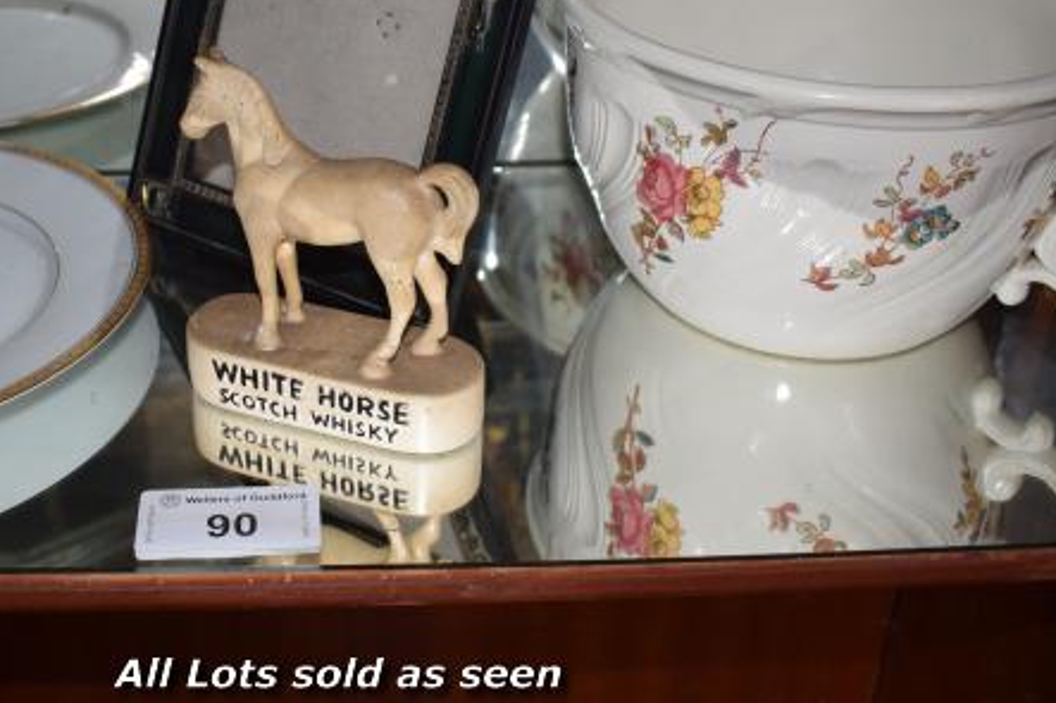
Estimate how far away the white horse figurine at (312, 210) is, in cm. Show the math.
Edges: (180, 127), (480, 204)
Physical size ~ 10.3 cm
Apparent size = sqrt((480 - 180)**2 + (204 - 127)**2) = 310 px
Focal length ~ 1460 px
Depth = focal length * physical size / apparent size = 1460 * 10.3 / 310 = 48.5 cm
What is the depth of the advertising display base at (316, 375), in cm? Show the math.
Edges: (185, 338), (485, 411)
Physical size ~ 10.7 cm
Apparent size = sqrt((485 - 185)**2 + (411 - 338)**2) = 309 px
Depth = focal length * physical size / apparent size = 1460 * 10.7 / 309 = 50.6 cm
